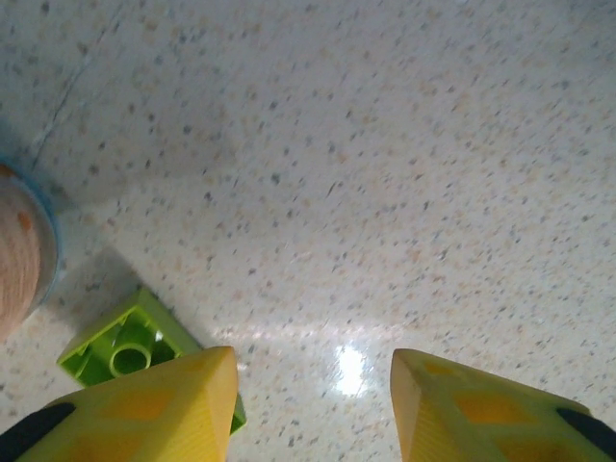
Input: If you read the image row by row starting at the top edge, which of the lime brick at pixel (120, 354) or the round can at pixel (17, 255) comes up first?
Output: The round can
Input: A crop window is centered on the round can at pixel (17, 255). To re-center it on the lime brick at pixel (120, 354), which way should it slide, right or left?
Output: Right
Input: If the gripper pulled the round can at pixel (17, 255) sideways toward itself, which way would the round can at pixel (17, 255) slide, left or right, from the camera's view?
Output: Right
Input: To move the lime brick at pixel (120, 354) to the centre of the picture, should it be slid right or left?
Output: Right
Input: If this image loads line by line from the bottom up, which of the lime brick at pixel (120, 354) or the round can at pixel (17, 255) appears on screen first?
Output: The lime brick
